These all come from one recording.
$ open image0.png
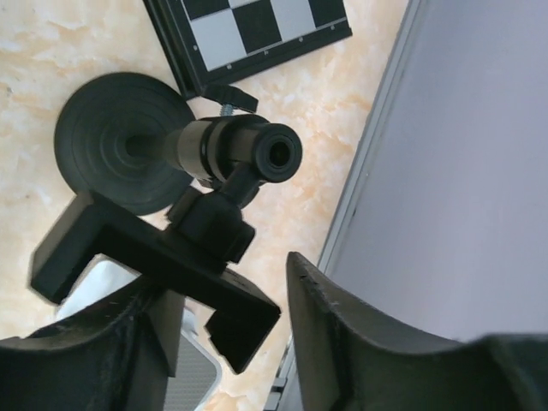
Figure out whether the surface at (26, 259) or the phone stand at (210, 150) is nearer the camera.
The phone stand at (210, 150) is closer.
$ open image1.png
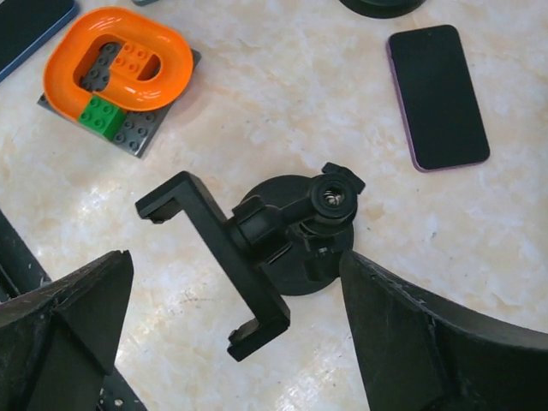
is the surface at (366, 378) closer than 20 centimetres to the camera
yes
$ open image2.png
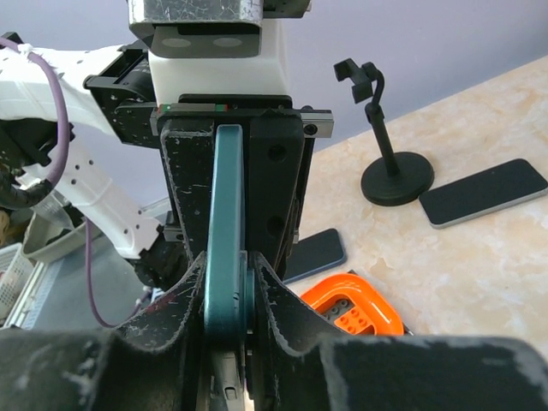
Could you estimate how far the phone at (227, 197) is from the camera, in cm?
Approximately 10.7 centimetres.
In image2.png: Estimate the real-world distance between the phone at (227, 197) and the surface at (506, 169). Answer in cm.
Approximately 55.1 centimetres.
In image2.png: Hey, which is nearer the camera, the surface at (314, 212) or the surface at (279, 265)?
Going with the surface at (279, 265).
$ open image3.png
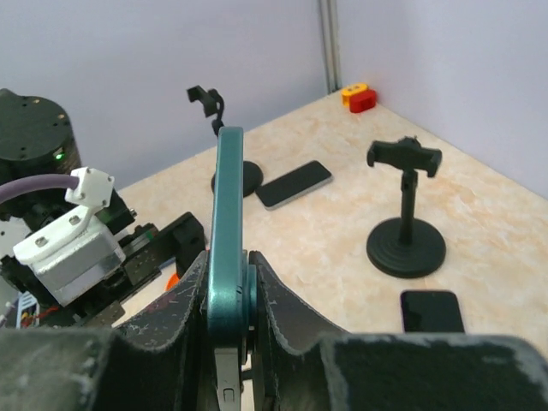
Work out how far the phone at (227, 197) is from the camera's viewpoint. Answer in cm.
The depth is 10.8 centimetres.
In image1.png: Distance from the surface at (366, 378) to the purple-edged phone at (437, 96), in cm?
33.0 centimetres
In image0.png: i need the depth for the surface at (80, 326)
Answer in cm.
That's 7.2 centimetres.
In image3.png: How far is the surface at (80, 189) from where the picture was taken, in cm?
Maybe 18.4 centimetres.
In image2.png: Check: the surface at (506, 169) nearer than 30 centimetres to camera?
no
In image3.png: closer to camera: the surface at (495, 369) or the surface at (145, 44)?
The surface at (495, 369), by the look of it.
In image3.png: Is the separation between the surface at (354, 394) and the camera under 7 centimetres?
yes
